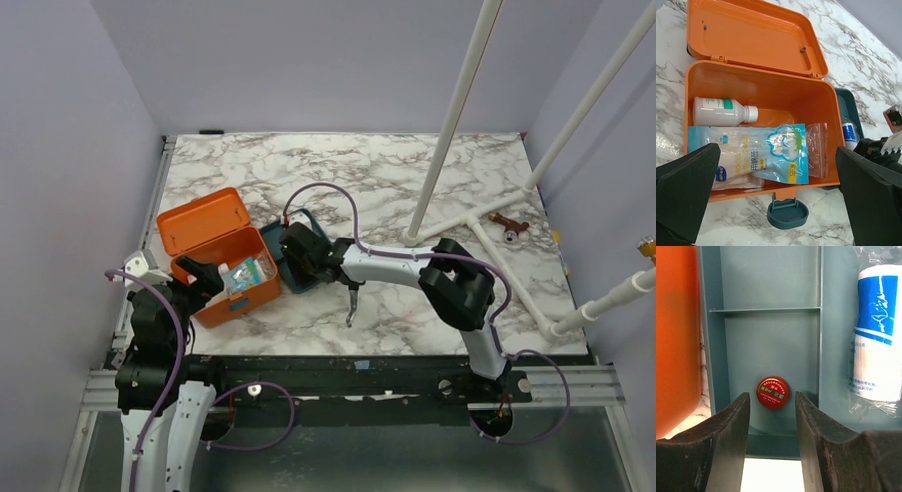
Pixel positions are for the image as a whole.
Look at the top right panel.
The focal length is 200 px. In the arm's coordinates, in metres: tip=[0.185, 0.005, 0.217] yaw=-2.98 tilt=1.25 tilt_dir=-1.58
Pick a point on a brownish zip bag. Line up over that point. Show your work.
Brownish zip bag: at (816, 154)
Spot straight below the gripper: (728, 171)
Gap right in the image ≈ 0.134 m
Gap up in the image ≈ 0.032 m
Image right, in the arm's axes = (cos(yaw), sin(yaw)) = (cos(-2.98), sin(-2.98)) = (-0.987, -0.161)
Image up, in the arm's axes = (-sin(yaw), cos(yaw)) = (0.161, -0.987)
Move = gap right × image right + gap up × image up = 0.134 × (-0.987, -0.161) + 0.032 × (0.161, -0.987) = (-0.127, -0.053) m
Target = tip + move = (0.185, 0.005) + (-0.127, -0.053) = (0.058, -0.048) m
Length of the move = √((-0.127)² + (-0.053)²) = 0.138 m
Lined up before the move (within 0.02 m)? 0.138 ≥ 0.02, so no
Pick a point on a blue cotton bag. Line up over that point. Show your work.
Blue cotton bag: at (757, 156)
Spot straight below the gripper: (728, 171)
Gap right in the image ≈ 0.036 m
Gap up in the image ≈ 0.022 m
Image right, in the arm's axes = (cos(yaw), sin(yaw)) = (cos(-2.98), sin(-2.98)) = (-0.987, -0.161)
Image up, in the arm's axes = (-sin(yaw), cos(yaw)) = (0.161, -0.987)
Move = gap right × image right + gap up × image up = 0.036 × (-0.987, -0.161) + 0.022 × (0.161, -0.987) = (-0.032, -0.028) m
Target = tip + move = (0.185, 0.005) + (-0.032, -0.028) = (0.153, -0.023) m
Length of the move = √((-0.032)² + (-0.028)²) = 0.043 m
Lined up before the move (within 0.02 m)? 0.043 ≥ 0.02, so no
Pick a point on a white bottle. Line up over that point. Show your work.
White bottle: at (721, 110)
Spot straight below the gripper: (728, 171)
Gap right in the image ≈ -0.018 m
Gap up in the image ≈ 0.090 m
Image right, in the arm's axes = (cos(yaw), sin(yaw)) = (cos(-2.98), sin(-2.98)) = (-0.987, -0.161)
Image up, in the arm's axes = (-sin(yaw), cos(yaw)) = (0.161, -0.987)
Move = gap right × image right + gap up × image up = -0.018 × (-0.987, -0.161) + 0.090 × (0.161, -0.987) = (0.032, -0.086) m
Target = tip + move = (0.185, 0.005) + (0.032, -0.086) = (0.217, -0.081) m
Length of the move = √(0.032² + (-0.086)²) = 0.092 m
Lined up before the move (within 0.02 m)? 0.092 ≥ 0.02, so no
